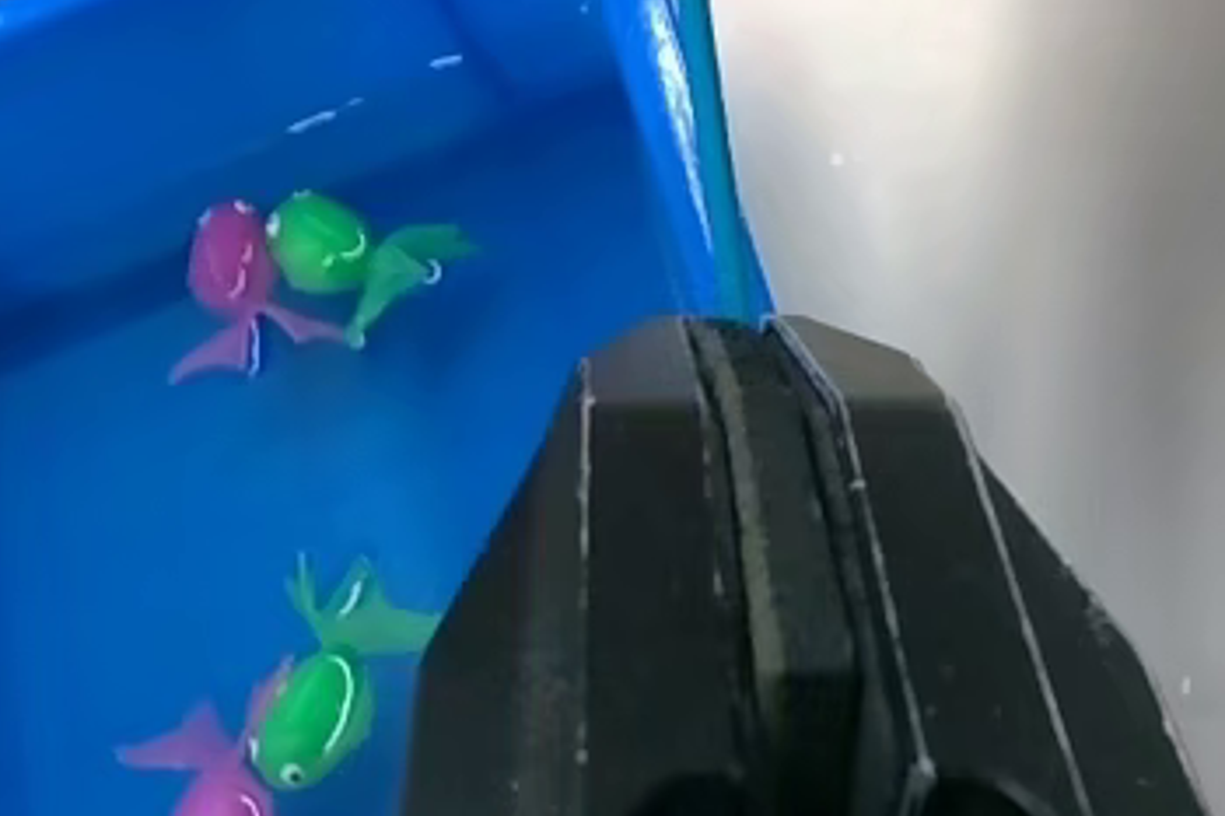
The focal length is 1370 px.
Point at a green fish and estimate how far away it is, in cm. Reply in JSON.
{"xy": [320, 705], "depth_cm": 23.4}
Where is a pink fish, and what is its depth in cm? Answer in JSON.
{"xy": [232, 267], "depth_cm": 27.8}
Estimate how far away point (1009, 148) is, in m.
0.28
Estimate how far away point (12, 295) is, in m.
0.29
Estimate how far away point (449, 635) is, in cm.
6.2
